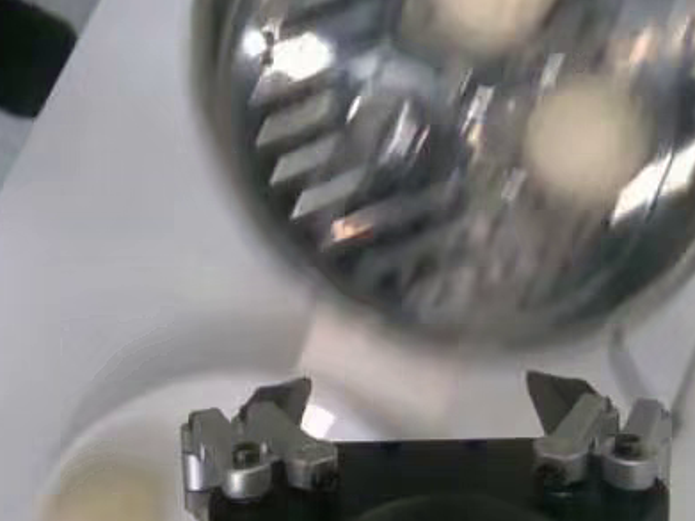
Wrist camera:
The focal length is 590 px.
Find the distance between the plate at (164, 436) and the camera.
0.46 meters
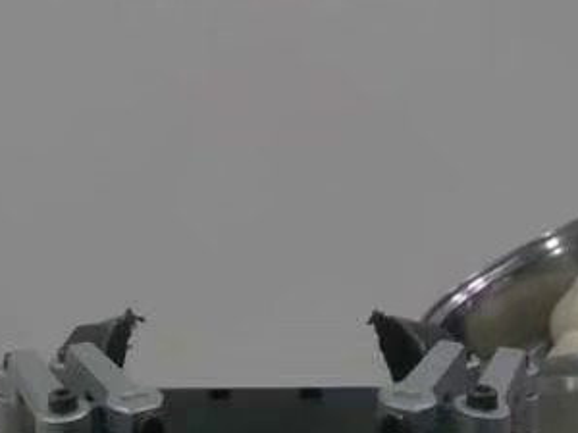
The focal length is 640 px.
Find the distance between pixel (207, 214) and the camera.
0.66 meters
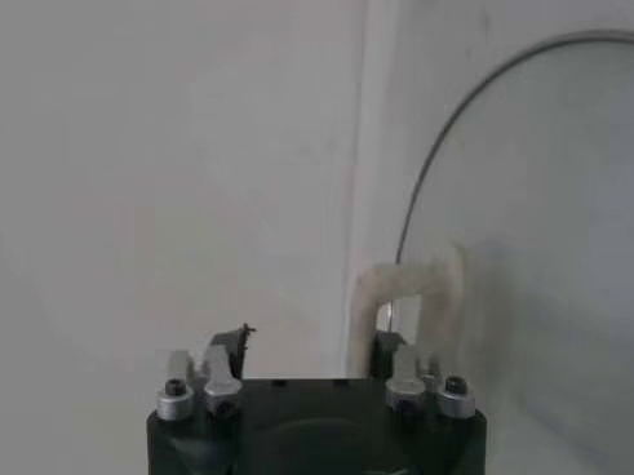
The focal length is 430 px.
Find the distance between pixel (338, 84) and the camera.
0.53 meters
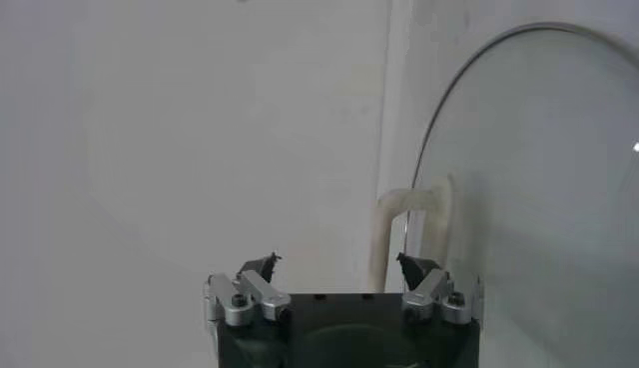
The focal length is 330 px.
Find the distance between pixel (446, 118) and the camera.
0.29 meters
